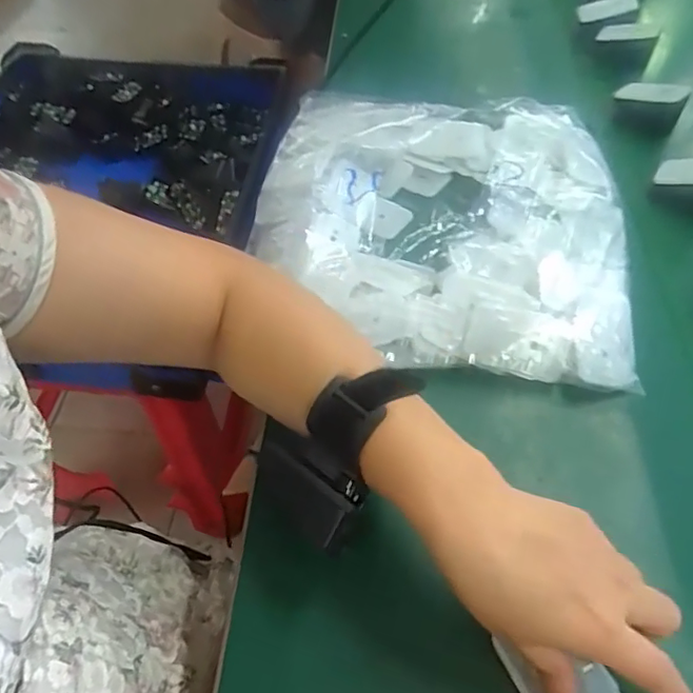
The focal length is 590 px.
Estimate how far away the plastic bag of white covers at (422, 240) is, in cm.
50.1
